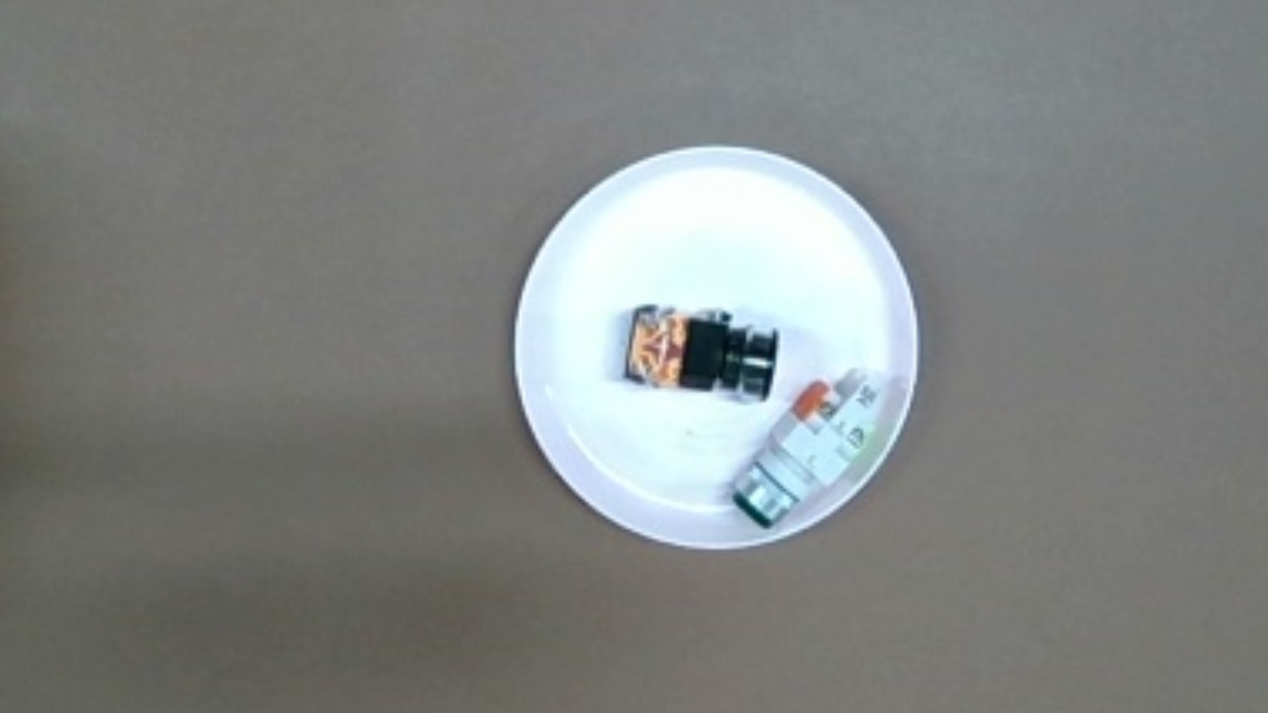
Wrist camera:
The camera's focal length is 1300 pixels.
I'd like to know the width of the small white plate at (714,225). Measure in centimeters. Approximately 18.4 cm
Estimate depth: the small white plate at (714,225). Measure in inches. Approximately 23.7 in
